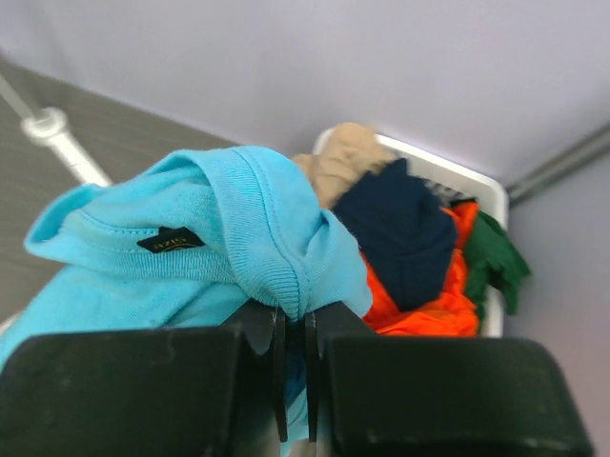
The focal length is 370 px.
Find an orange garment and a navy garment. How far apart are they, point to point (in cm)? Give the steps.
Orange garment: at (448, 316), depth ≈ 42.2 cm
Navy garment: at (398, 224), depth ≈ 42.6 cm
Difference across the image ≈ 11.9 cm
Depth difference = 42.6 − 42.2 = 0.4 cm
Total distance = √(difference across the image² + depth difference²) = √(11.9² + 0.4²) = 11.9 cm
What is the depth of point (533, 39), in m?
0.39
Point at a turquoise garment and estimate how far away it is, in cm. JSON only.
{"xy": [276, 249], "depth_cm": 10.1}
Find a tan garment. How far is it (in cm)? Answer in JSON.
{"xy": [353, 152], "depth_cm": 45.3}
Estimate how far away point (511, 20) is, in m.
0.38
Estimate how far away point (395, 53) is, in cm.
44.5
